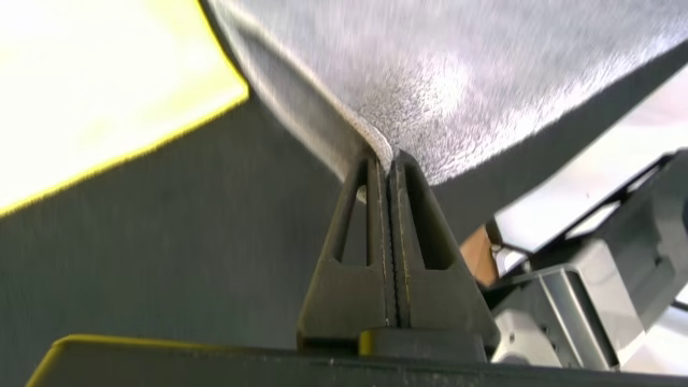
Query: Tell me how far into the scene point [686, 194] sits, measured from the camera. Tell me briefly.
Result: The camera's distance to point [686, 194] comes out to 0.427 m.
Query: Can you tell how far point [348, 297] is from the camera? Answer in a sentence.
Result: Seen from the camera, point [348, 297] lies at a depth of 0.081 m.
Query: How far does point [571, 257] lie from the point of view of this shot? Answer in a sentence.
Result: Seen from the camera, point [571, 257] lies at a depth of 0.370 m.
